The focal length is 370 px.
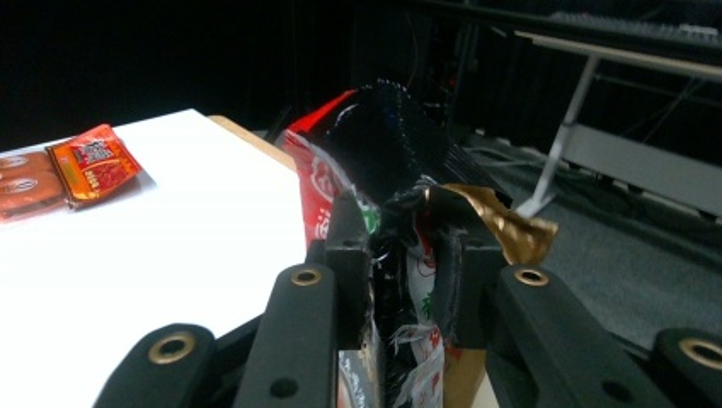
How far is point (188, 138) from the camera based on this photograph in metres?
0.603

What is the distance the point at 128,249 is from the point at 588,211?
1800mm

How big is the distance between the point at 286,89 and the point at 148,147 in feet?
3.782

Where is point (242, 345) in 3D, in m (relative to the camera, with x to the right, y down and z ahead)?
(-0.021, 0.025, 0.065)

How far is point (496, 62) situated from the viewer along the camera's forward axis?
1.981 m

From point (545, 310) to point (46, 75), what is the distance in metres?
1.329

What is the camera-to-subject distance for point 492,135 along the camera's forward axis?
2186 millimetres

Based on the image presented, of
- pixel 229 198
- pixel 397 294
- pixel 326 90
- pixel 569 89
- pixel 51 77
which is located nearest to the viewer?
pixel 397 294

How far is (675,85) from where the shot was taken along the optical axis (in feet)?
4.466

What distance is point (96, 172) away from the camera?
48.1 centimetres

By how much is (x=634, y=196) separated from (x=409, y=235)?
6.851 feet

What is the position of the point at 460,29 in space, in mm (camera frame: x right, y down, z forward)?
(520, -899, 1905)

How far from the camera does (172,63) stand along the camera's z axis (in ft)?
4.082

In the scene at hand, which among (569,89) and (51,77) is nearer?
(51,77)

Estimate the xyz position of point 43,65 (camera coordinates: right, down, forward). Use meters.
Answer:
(-0.842, -0.367, 0.977)

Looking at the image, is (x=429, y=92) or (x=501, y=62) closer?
(x=429, y=92)

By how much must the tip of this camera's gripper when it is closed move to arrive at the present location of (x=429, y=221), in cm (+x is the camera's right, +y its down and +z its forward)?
(0.8, -0.2, -2.2)

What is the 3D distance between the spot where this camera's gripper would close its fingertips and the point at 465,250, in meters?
0.039

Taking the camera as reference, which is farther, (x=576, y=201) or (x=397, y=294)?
(x=576, y=201)

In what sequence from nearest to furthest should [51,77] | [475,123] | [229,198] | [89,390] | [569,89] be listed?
[89,390], [229,198], [51,77], [569,89], [475,123]

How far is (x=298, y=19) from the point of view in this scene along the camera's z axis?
1446 mm

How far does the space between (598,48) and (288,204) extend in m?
0.797

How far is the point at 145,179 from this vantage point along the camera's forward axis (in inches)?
19.55

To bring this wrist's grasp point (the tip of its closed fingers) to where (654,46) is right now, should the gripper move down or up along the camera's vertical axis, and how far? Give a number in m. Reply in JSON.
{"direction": "up", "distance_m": 0.324}

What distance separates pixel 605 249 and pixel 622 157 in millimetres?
364

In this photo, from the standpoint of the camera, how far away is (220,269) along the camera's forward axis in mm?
372

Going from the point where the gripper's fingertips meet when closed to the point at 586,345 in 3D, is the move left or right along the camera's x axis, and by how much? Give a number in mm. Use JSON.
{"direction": "right", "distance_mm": 24}
